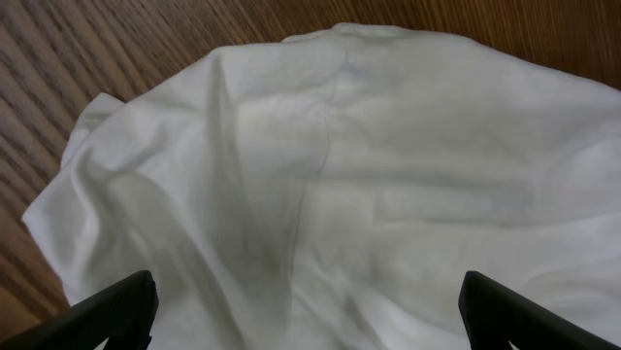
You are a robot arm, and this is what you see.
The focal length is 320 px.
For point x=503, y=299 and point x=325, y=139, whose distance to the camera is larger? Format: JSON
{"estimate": "point x=325, y=139"}
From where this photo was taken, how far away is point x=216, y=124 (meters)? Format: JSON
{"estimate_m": 0.123}
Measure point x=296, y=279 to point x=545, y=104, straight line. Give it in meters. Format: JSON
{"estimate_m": 0.169}
